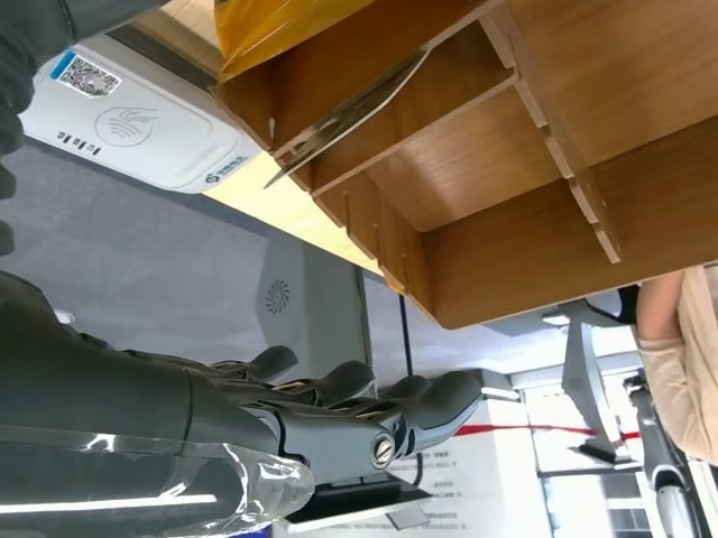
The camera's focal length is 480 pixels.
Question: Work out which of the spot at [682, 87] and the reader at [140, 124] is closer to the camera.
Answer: The spot at [682, 87]

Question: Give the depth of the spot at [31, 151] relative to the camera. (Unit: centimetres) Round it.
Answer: 141cm

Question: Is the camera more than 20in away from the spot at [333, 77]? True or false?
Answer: False

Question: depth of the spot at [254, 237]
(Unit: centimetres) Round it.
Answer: 207cm

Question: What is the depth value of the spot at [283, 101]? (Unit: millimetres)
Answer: 207mm

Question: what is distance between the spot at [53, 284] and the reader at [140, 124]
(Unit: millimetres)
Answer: 2462mm

